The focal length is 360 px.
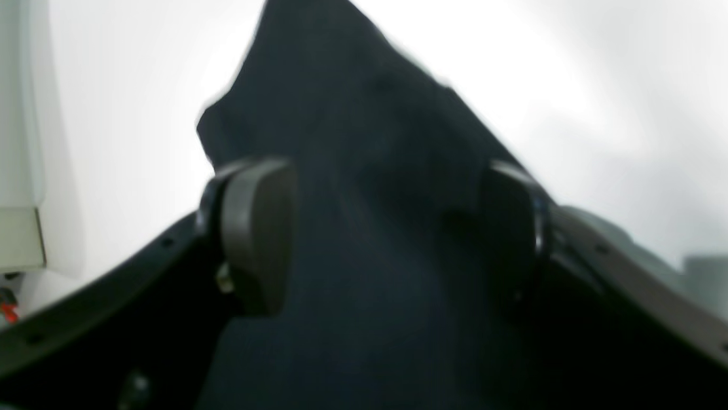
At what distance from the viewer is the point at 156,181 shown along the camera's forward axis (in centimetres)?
39.7

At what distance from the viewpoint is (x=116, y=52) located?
44.8 centimetres

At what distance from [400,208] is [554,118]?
94 millimetres

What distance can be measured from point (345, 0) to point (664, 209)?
217mm

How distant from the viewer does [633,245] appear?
147 mm

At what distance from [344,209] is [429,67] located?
102 mm

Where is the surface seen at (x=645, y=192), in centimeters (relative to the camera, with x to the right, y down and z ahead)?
(11.9, -0.5, 14.5)

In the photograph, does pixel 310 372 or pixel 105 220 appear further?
pixel 105 220

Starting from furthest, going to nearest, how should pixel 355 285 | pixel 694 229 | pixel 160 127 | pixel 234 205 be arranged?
pixel 160 127
pixel 355 285
pixel 694 229
pixel 234 205

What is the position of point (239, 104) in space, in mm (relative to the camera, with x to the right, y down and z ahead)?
(-104, -84, 309)

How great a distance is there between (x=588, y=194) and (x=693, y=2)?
0.086 metres

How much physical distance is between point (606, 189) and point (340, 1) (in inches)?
7.85

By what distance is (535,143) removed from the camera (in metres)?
0.173

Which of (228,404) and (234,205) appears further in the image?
(228,404)

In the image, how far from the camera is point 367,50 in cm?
23.2

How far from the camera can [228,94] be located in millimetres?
318

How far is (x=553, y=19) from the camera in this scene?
17.2 cm

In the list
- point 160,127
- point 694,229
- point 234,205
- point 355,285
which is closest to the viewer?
point 234,205

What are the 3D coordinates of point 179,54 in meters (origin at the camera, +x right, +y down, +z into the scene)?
(-0.178, -0.145, 0.363)

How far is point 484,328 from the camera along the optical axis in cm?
17.7

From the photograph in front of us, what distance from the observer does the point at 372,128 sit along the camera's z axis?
230 mm

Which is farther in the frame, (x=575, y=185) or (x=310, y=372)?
(x=310, y=372)

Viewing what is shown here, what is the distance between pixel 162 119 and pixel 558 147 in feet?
1.242
